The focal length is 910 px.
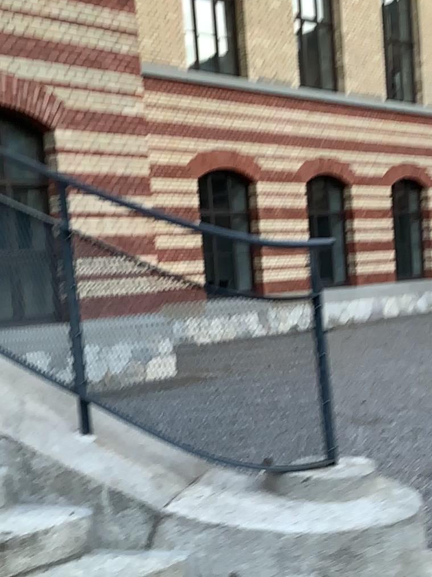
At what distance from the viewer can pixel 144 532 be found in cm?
307

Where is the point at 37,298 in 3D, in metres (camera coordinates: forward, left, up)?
(3.64, 0.71, -0.04)

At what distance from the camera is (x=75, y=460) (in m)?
3.23

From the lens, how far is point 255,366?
3.37 meters

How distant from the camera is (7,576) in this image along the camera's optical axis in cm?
278

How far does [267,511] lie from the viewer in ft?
10.2

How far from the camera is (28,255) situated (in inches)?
144

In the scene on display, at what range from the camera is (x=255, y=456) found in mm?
3361

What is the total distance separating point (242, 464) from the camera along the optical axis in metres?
3.41

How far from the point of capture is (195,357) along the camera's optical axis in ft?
11.1
